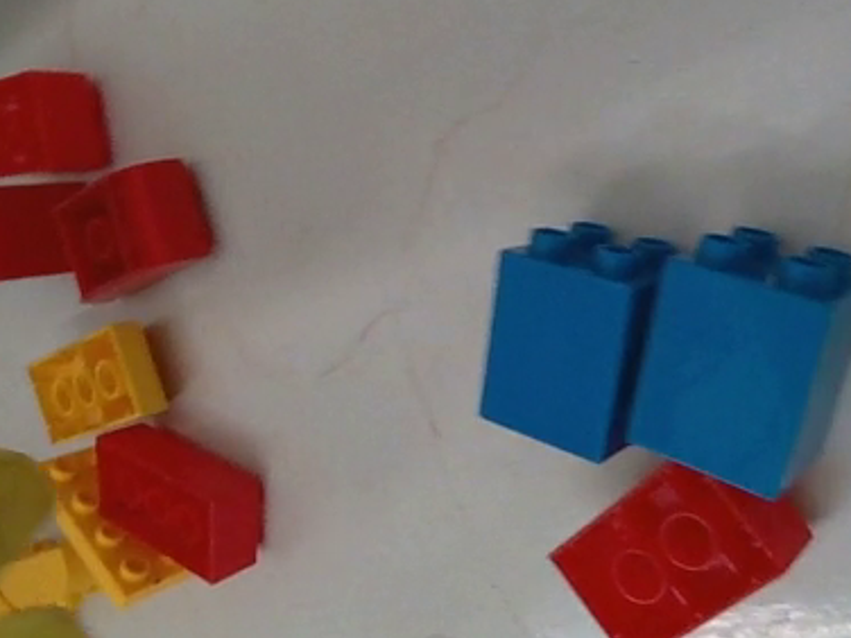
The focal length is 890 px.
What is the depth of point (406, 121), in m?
0.23
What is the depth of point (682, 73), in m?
0.19
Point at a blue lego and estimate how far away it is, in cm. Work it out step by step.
Position in the image: (576, 290)
Opposite edges: (540, 440), (594, 225)
Size in the image = sqrt((594 - 540)^2 + (440 - 225)^2) = 222 px
Actual size: about 4.8 cm
Distance = focal length * actual size / size in the image = 890 * 4.8 / 222 = 19.2 cm
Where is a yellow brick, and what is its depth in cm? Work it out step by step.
Position in the image: (98, 385)
Opposite edges: (83, 341), (110, 427)
Size in the image = sqrt((110 - 83)^2 + (427 - 341)^2) = 90 px
Actual size: about 3.1 cm
Distance = focal length * actual size / size in the image = 890 * 3.1 / 90 = 30.7 cm
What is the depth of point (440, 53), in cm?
22.0
